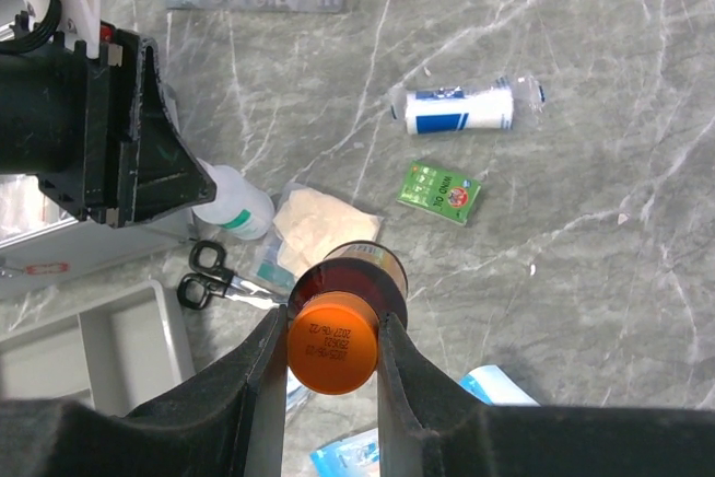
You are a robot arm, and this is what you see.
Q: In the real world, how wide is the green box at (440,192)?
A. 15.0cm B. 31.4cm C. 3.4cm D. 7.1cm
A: C. 3.4cm
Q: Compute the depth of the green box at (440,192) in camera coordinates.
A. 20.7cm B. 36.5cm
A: B. 36.5cm
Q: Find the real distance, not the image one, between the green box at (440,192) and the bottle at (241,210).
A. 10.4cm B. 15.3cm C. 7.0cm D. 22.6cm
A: B. 15.3cm
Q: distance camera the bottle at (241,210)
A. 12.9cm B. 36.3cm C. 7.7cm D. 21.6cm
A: B. 36.3cm
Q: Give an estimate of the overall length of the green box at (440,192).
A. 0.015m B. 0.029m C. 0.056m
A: C. 0.056m
